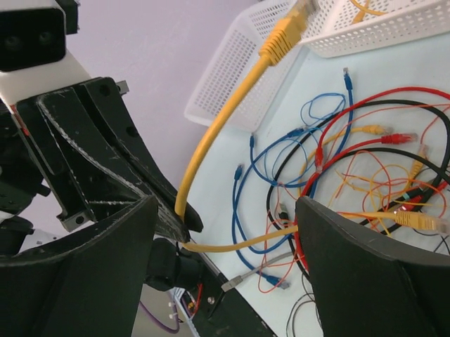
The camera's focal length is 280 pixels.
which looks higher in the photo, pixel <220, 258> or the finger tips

the finger tips

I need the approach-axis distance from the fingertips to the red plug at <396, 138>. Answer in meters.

roughly 0.20 m

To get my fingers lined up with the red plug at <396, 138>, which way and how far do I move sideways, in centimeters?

right: 24 cm

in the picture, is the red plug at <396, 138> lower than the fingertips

no

